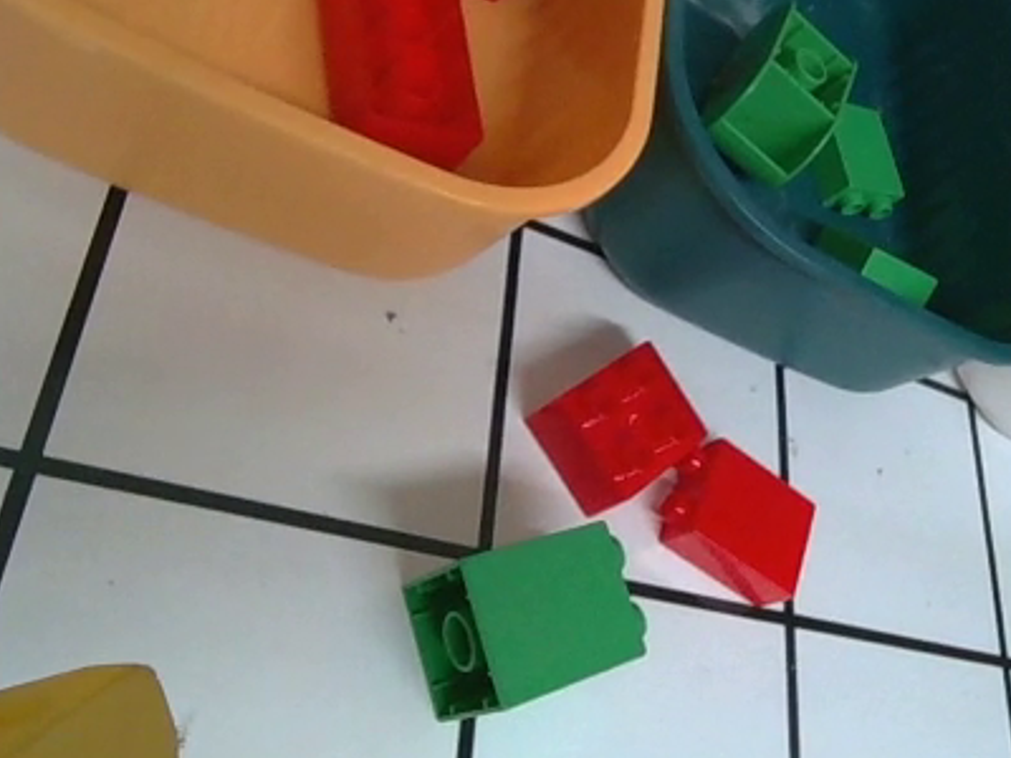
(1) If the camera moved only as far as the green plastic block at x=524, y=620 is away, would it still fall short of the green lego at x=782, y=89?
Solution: yes
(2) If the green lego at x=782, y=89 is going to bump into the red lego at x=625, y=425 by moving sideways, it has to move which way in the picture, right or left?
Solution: left
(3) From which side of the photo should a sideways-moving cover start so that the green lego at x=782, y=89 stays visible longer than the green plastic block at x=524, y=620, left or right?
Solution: left
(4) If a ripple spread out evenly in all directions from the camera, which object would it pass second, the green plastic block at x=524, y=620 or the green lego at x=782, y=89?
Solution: the green lego
